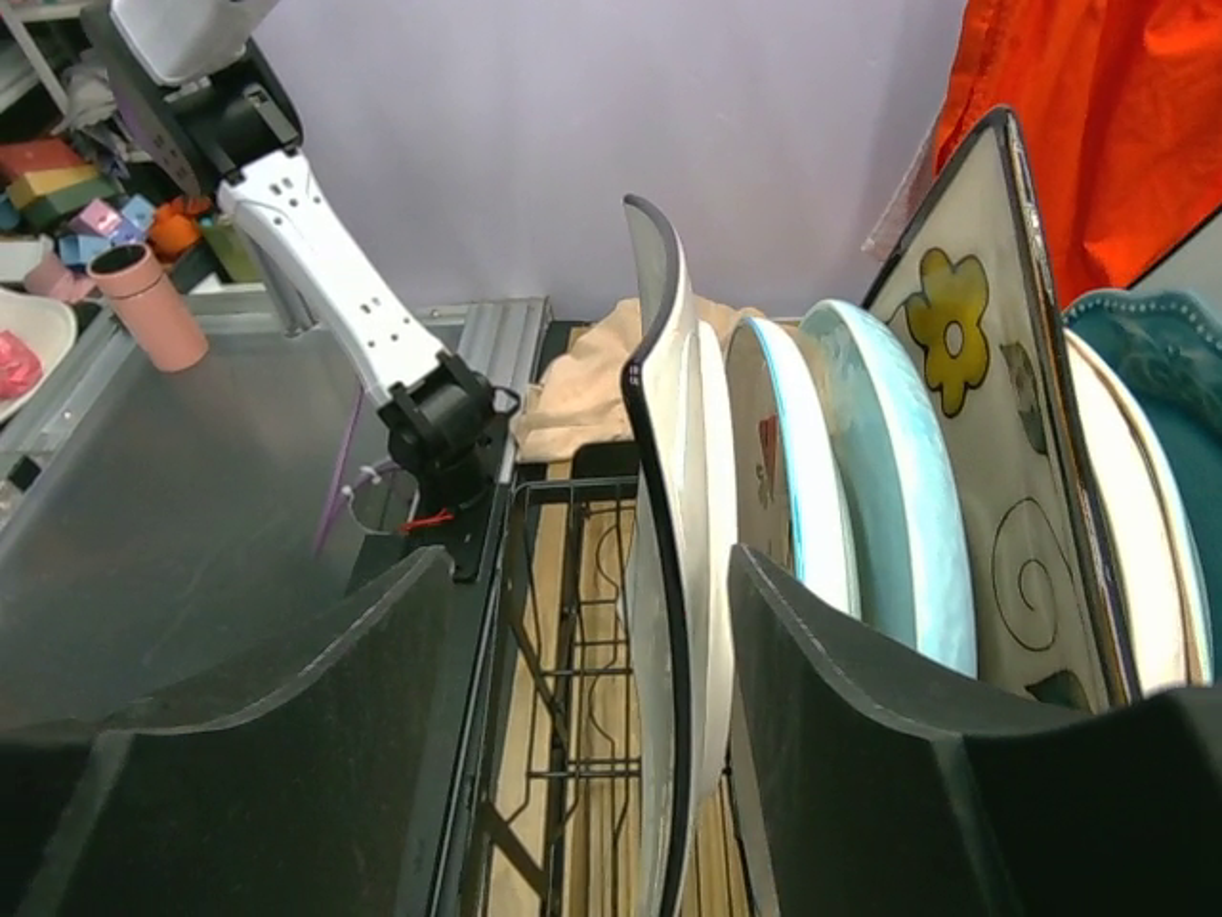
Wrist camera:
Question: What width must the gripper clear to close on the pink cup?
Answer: ~7 cm.

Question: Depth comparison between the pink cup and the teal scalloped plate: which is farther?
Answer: The pink cup.

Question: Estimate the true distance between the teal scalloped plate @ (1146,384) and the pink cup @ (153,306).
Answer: ~90 cm.

